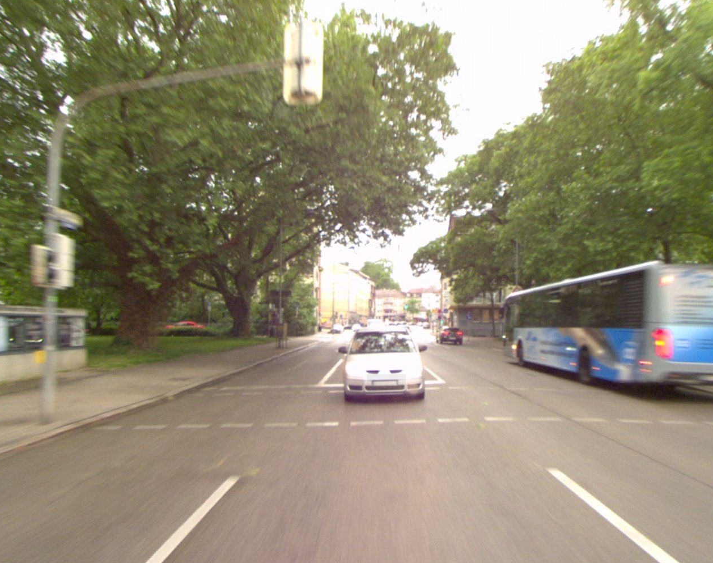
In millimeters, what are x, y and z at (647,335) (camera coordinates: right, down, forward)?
(5983, 1130, 10367)

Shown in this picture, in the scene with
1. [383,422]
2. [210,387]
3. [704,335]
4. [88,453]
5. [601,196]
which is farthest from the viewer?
[601,196]

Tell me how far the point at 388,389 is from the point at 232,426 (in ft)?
9.79

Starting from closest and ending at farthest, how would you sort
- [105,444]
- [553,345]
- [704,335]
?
[105,444] → [704,335] → [553,345]

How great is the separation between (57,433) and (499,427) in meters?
7.00

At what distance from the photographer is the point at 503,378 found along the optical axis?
1551 cm

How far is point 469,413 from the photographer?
362 inches

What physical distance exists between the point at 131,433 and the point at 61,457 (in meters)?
1.57

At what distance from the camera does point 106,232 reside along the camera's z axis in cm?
2239

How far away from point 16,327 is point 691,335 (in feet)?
49.8

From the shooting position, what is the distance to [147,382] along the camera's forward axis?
14434mm

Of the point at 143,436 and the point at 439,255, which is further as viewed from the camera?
the point at 439,255

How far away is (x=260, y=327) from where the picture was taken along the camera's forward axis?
191 ft

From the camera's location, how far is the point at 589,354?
13.3m

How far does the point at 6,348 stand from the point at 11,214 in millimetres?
4028

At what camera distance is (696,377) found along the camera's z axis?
378 inches

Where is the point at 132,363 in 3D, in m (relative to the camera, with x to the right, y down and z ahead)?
(-7.72, 2.90, 17.88)

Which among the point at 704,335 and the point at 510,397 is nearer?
the point at 704,335

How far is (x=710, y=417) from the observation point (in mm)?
9435

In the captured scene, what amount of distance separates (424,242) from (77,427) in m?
43.7

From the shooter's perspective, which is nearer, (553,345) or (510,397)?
(510,397)

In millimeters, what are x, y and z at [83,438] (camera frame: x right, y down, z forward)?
(-4339, 2523, 8119)

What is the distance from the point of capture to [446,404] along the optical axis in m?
10.3
